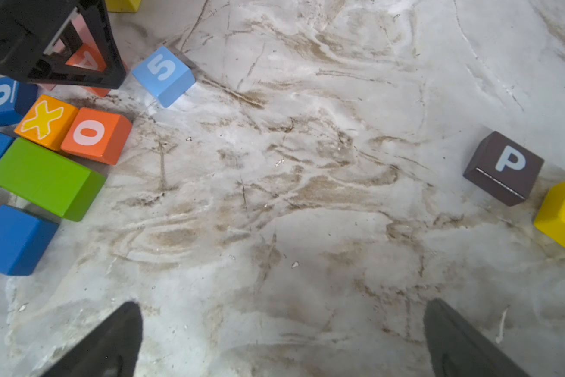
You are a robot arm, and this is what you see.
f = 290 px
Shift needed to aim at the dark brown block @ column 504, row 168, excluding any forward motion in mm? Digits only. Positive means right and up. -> (125, 5)
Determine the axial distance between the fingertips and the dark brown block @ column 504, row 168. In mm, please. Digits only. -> 84
